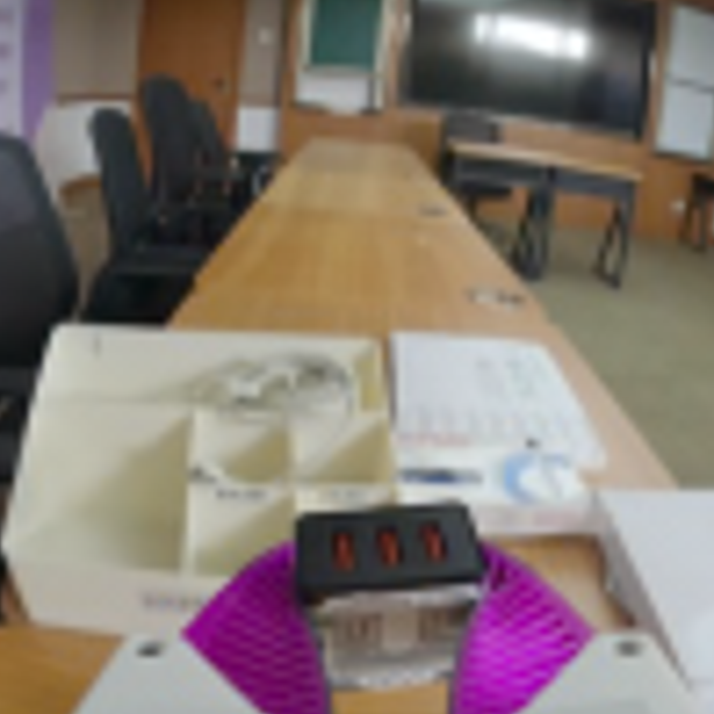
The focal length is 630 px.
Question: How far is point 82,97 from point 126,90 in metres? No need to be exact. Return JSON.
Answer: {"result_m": 0.5}

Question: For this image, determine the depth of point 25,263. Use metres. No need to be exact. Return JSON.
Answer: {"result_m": 1.1}

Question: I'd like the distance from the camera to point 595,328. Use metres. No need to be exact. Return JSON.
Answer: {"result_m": 3.0}

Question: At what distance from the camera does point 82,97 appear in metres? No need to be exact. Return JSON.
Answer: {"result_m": 4.4}

